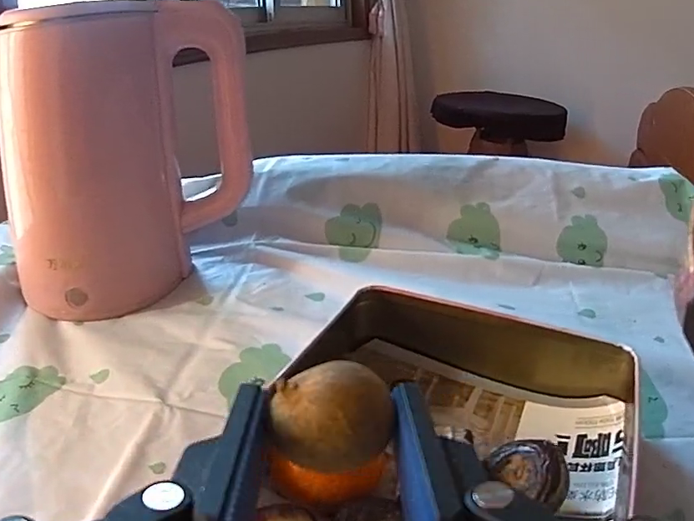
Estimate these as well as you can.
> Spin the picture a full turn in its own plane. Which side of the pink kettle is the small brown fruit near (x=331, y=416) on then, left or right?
Right.
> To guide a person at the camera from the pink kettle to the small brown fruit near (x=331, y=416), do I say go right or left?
Right.
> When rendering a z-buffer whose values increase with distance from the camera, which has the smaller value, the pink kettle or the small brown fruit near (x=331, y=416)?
The small brown fruit.
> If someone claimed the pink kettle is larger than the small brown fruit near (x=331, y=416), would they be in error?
No.
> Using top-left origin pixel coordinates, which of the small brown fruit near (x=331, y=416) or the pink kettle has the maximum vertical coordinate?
The small brown fruit.
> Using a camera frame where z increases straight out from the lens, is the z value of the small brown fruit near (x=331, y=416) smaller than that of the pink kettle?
Yes.
